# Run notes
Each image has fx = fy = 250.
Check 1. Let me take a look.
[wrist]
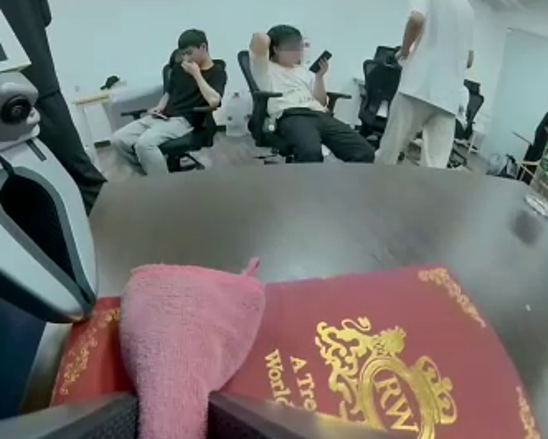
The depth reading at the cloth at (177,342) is 0.094 m.
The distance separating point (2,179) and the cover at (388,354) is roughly 0.233 m.
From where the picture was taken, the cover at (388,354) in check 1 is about 0.132 m away.
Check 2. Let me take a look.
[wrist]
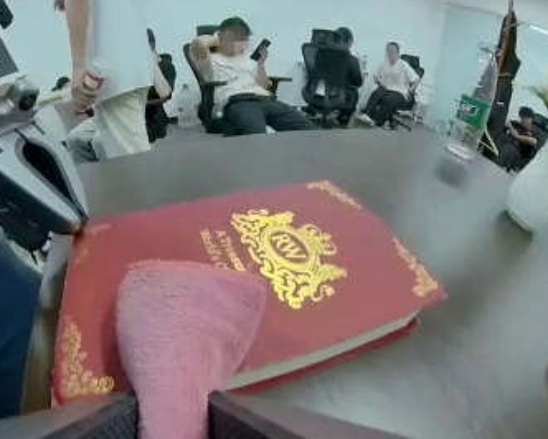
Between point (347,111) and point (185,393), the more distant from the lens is point (347,111).
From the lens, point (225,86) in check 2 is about 1.625 m away.
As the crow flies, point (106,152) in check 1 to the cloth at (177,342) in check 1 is 3.044 m.
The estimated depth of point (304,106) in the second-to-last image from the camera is 1.615 m.
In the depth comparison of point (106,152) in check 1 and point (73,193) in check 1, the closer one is point (73,193) in check 1.
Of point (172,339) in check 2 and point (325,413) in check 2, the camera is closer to point (172,339) in check 2.
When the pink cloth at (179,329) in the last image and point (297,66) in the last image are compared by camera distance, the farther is point (297,66) in the last image.
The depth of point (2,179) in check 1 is 0.080 m.
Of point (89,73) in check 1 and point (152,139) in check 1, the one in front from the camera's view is point (152,139) in check 1.
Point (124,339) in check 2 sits 0.088 m from the camera.
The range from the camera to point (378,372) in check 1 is 0.122 m.
